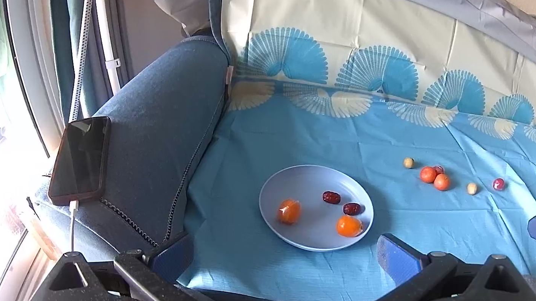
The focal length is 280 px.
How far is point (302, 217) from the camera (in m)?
0.47
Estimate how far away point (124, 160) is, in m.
0.33
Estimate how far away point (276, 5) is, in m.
0.70
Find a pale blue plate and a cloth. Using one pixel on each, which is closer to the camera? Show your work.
Pale blue plate: at (284, 180), depth ≈ 51.9 cm
Cloth: at (333, 142), depth ≈ 66.1 cm
Compare the depths: 51.9 < 66.1
Closer to the camera: pale blue plate
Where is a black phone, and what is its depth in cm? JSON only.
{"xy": [80, 159], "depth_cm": 28.9}
